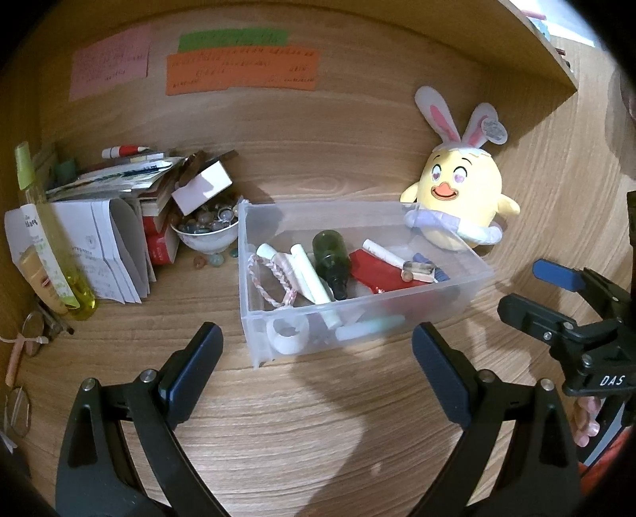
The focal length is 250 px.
how far away is the white bowl at (207, 239) from the camera in this shot
[A] 26.7 cm [B] 5.7 cm [C] 58.0 cm [D] 12.3 cm
Answer: A
is the dark green bottle at (333, 261) behind the wooden desk at (318, 418) depth-wise
[A] No [B] Yes
Answer: B
Next, the distance between the wooden desk at (318, 418) and the dark green bottle at (333, 261).
[A] 8.1 cm [B] 11.4 cm [C] 5.7 cm [D] 16.2 cm
Answer: D
Which sits closer to the camera, the point at (274, 114) or the point at (258, 367), in this frame?
[A] the point at (258, 367) [B] the point at (274, 114)
Answer: A
